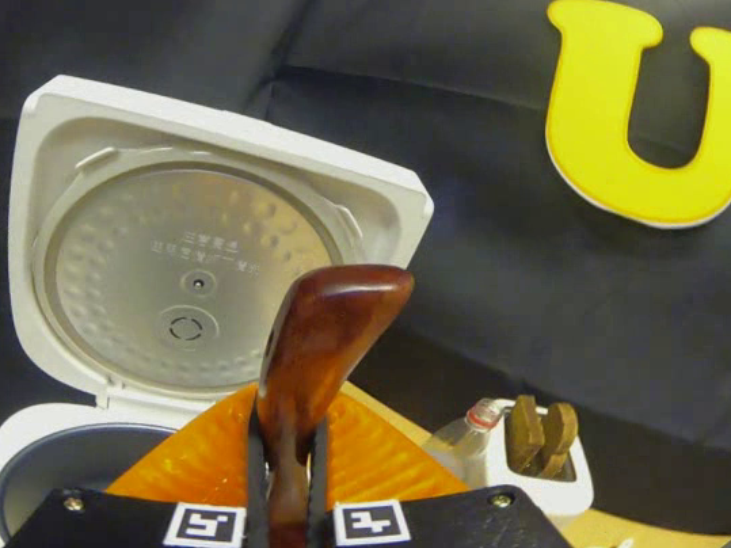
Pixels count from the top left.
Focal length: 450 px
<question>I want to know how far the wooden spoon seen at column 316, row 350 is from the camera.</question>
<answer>Roughly 9.5 cm.</answer>
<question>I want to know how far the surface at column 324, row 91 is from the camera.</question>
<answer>Roughly 69.1 cm.</answer>
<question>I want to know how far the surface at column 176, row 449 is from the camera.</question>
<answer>Roughly 9.8 cm.</answer>
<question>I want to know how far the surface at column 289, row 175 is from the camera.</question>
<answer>Roughly 23.2 cm.</answer>
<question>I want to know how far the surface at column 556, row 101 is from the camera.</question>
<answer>Roughly 54.7 cm.</answer>
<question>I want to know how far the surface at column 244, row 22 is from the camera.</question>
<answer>Roughly 72.7 cm.</answer>
